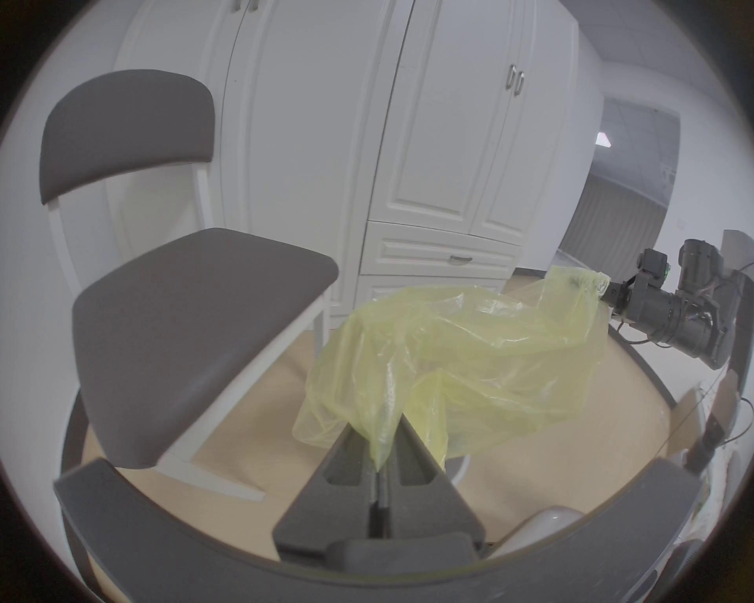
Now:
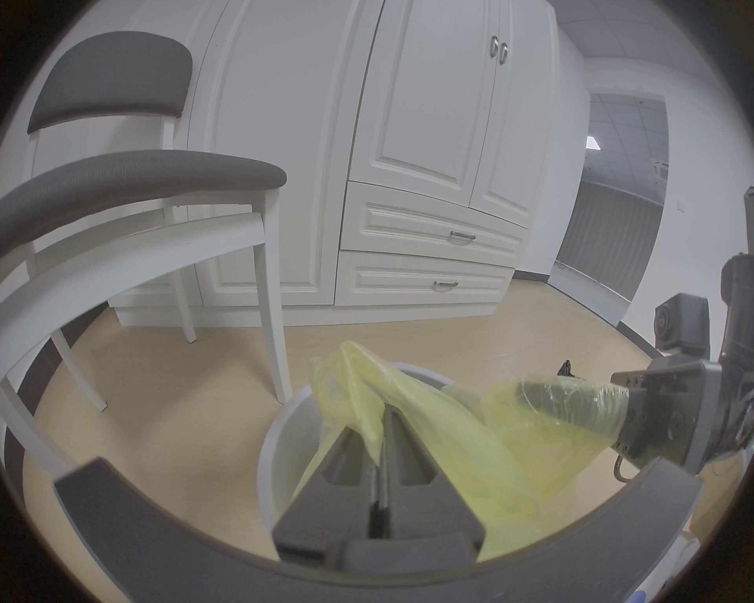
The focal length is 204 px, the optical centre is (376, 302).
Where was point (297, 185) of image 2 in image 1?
[325, 226]
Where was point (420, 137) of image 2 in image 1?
[431, 178]
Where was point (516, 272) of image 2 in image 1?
[515, 270]
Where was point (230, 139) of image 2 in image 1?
[263, 185]
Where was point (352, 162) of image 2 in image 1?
[372, 205]
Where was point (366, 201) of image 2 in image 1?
[383, 236]
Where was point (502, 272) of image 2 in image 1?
[494, 283]
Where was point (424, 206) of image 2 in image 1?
[430, 237]
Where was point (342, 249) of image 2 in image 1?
[361, 273]
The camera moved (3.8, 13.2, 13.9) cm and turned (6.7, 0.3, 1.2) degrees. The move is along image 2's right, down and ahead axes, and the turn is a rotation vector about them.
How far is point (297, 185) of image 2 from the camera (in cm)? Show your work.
In image 1: (325, 226)
Lens distortion: too large to triangulate
Depth ≈ 42.8 cm
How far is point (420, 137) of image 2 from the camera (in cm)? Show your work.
In image 1: (431, 178)
Lens distortion: too large to triangulate
Depth ≈ 44.4 cm
